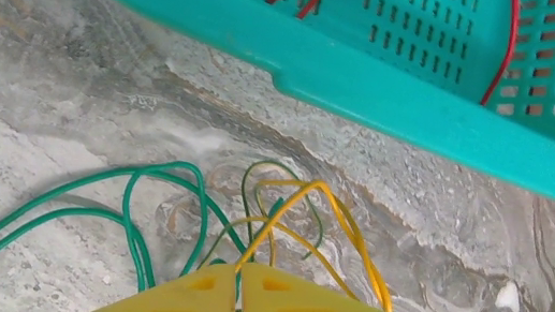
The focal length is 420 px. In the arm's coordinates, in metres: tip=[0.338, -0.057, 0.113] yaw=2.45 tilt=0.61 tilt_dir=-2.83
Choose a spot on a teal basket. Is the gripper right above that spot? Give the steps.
Teal basket: at (311, 63)
Spot straight below the gripper: (158, 221)
Gap right in the image: about 0.015 m
Gap up in the image: about 0.049 m
Image right, in the arm's axes = (cos(yaw), sin(yaw)) = (cos(2.45), sin(2.45)) = (-0.770, 0.638)
Image up, in the arm's axes = (-sin(yaw), cos(yaw)) = (-0.638, -0.770)
Move = gap right * image right + gap up * image up = 0.015 * (-0.770, 0.638) + 0.049 * (-0.638, -0.770) = (-0.043, -0.028) m
Target = tip + move = (0.338, -0.057) + (-0.043, -0.028) = (0.295, -0.085) m
Distance to move = sqrt((-0.043)^2 + (-0.028)^2) = 0.051 m
Lined up (within 0.02 m)? 0.051 >= 0.02, so no
